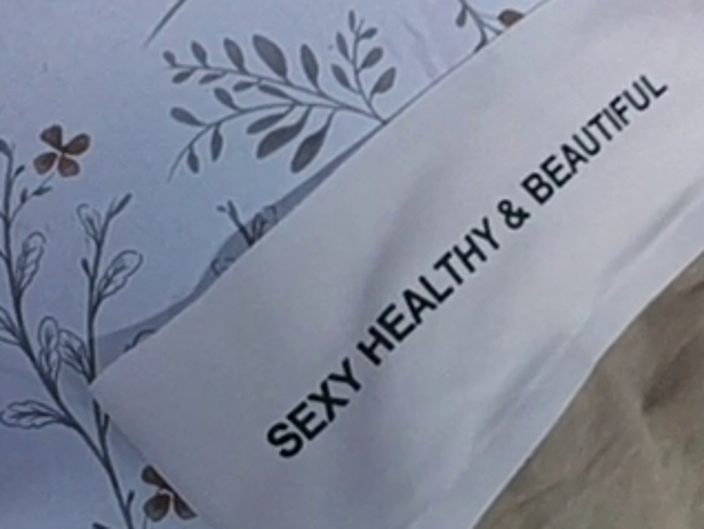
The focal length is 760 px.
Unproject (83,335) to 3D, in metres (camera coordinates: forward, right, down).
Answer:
(0.150, -0.056, 0.014)

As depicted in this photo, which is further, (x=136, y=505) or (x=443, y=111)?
(x=443, y=111)

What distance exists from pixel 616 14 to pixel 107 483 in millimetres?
164

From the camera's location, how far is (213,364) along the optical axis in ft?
0.502

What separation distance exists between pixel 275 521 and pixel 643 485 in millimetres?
77

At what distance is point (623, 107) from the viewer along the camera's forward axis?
0.574 feet

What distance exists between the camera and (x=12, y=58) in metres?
0.154

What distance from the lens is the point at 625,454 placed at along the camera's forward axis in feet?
0.490

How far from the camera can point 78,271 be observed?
151 millimetres

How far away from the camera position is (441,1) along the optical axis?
17.1 cm

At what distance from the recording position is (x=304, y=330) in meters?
0.157

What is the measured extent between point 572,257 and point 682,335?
0.032m

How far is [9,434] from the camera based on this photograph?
0.145 m

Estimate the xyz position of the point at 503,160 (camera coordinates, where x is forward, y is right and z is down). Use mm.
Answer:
(168, 34, -24)

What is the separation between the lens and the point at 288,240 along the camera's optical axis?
0.520ft

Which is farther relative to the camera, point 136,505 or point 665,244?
point 665,244

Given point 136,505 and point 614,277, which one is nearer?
point 136,505

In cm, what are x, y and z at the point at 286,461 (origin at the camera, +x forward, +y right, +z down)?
(14.6, -1.3, 3.9)

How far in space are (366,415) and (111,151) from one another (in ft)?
0.252

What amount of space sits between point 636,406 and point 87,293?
0.122m

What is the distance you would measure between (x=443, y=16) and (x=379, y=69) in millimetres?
21
